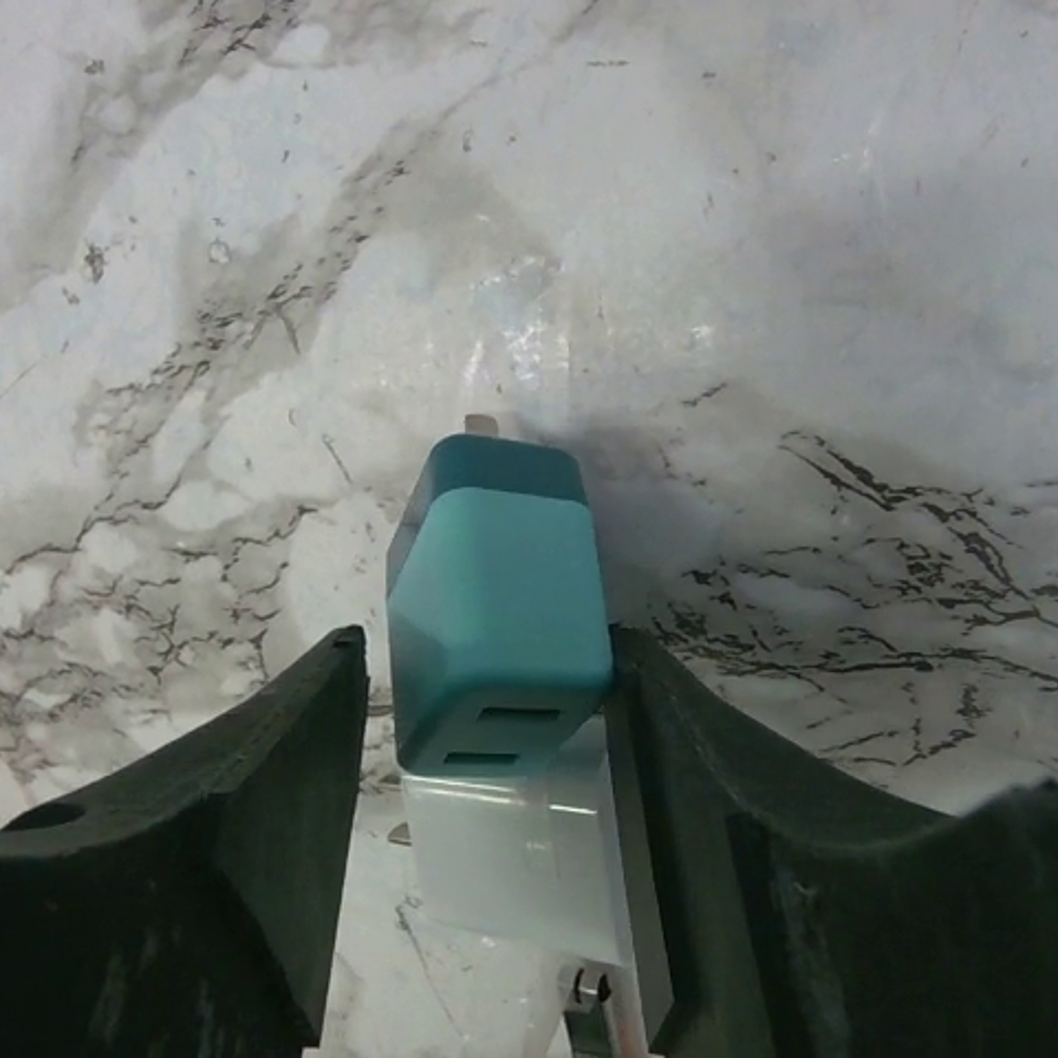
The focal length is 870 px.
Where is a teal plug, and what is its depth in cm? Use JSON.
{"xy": [497, 607], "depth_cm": 12.3}
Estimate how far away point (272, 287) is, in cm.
18.5
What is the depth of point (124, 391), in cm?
21.4
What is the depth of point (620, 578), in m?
0.164
